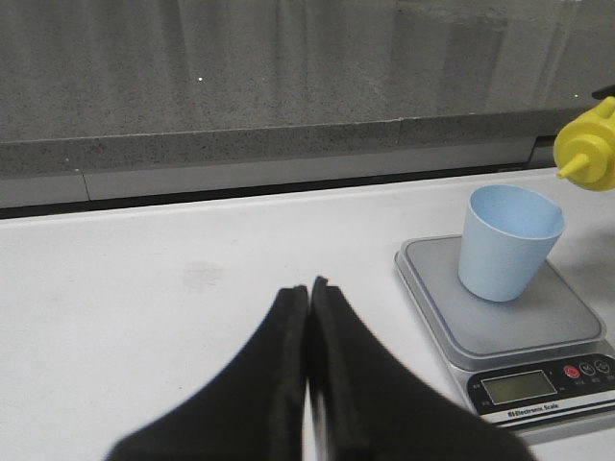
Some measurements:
For the longest reach from an image edge to the bottle near (583, 149), should the arm enter from the left or right edge?

Left

Scanning this photo from top to bottom, which of the bottle near (583, 149) or the cup do you reach last?

The cup

If the image is revealed gradually from the bottom up, which of the bottle near (583, 149) or the cup appears first?

The cup

